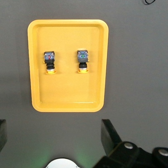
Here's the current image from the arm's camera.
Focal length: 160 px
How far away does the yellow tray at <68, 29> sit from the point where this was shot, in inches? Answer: approx. 21.7 in
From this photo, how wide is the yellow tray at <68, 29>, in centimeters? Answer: approx. 26.5 cm
